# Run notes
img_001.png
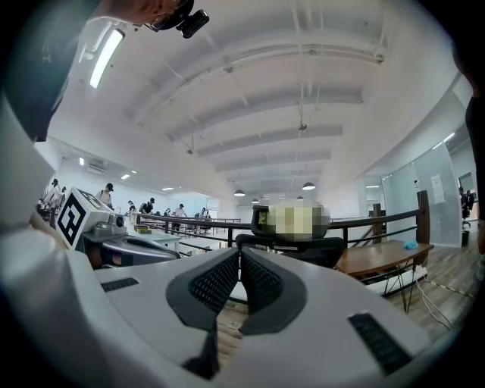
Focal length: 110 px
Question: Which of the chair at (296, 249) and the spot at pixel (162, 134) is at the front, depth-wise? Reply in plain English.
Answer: The chair at (296, 249), by the look of it.

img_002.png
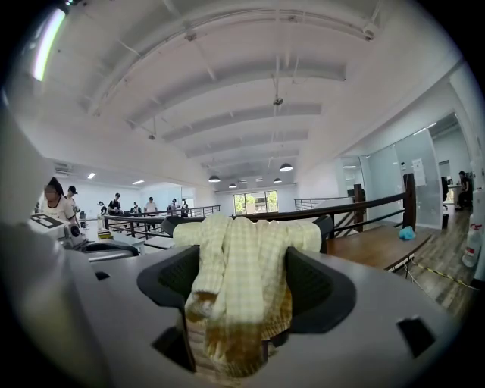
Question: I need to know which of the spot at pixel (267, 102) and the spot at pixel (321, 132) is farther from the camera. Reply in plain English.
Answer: Looks like the spot at pixel (321, 132).

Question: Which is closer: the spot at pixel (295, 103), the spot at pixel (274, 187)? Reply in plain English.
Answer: The closer one is the spot at pixel (295, 103).

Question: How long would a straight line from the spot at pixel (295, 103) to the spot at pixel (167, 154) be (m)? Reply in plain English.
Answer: Approximately 4.97 m.

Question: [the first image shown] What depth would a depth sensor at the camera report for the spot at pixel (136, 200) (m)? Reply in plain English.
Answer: Its depth is about 5.14 m.

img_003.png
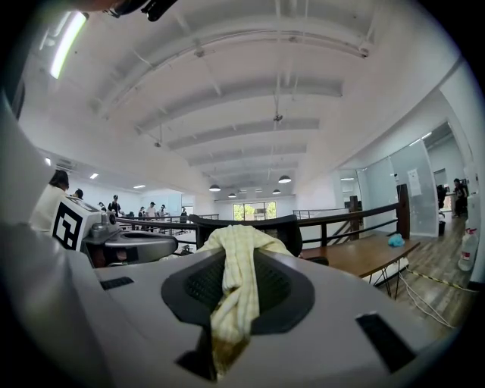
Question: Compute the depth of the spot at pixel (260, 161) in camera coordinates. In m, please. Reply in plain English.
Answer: It's 5.47 m away.

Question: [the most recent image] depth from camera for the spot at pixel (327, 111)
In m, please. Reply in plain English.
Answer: Looks like 2.43 m.

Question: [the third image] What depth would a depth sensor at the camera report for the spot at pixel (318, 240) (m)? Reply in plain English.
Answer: Its depth is about 1.03 m.

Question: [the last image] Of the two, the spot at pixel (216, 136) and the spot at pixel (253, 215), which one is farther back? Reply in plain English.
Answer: The spot at pixel (253, 215) sits farther back.

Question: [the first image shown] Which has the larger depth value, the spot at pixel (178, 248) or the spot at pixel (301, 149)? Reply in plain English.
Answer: The spot at pixel (301, 149) is the more distant one.

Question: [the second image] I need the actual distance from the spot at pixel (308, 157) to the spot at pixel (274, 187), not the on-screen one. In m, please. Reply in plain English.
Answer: I'd say 2.59 m.

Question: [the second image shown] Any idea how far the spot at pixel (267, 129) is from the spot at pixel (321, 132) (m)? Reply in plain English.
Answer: I'd say 1.93 m.

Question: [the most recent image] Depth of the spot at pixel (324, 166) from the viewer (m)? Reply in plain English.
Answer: About 3.44 m from the camera.

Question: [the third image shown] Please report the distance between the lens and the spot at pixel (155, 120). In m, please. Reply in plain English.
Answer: I'd estimate 2.40 m.

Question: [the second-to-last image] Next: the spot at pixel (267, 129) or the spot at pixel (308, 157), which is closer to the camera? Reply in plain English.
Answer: The spot at pixel (267, 129), it seems.

